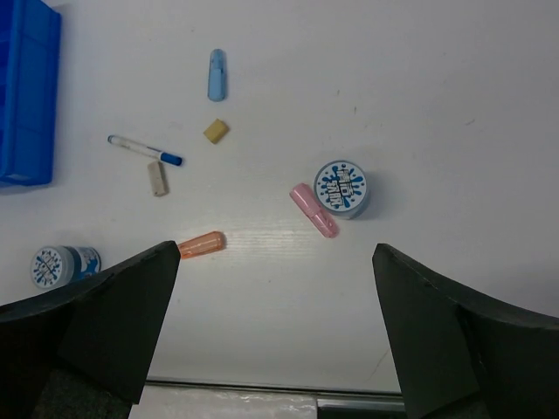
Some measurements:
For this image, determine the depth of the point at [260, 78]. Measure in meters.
0.523 m

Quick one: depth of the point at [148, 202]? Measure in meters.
0.546 m

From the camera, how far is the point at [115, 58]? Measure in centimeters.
60.4 cm

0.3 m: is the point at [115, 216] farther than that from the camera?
yes

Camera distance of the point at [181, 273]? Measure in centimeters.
51.4 cm

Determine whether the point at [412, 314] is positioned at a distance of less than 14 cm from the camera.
yes

